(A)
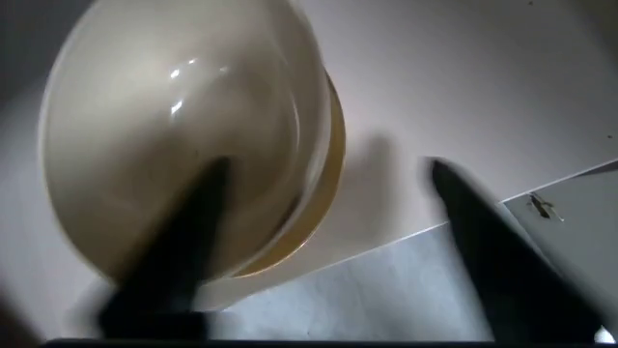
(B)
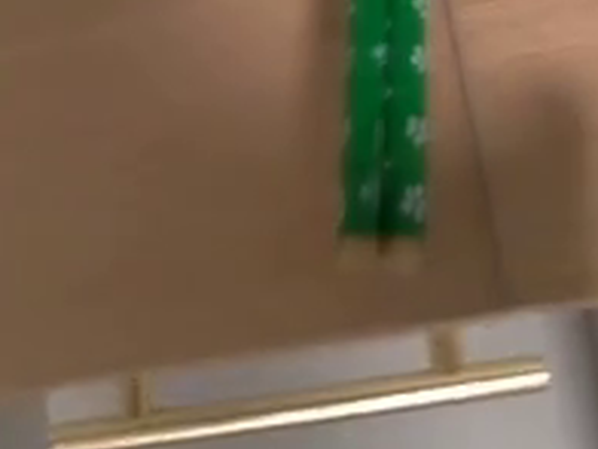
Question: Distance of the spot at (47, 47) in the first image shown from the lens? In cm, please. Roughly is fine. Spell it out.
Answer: thirty-two centimetres

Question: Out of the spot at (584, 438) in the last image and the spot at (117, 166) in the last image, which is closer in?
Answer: the spot at (117, 166) in the last image

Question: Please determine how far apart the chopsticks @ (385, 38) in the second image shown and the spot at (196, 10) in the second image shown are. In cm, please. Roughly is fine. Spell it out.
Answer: four centimetres

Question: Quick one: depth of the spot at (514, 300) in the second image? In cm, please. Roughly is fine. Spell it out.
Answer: nineteen centimetres

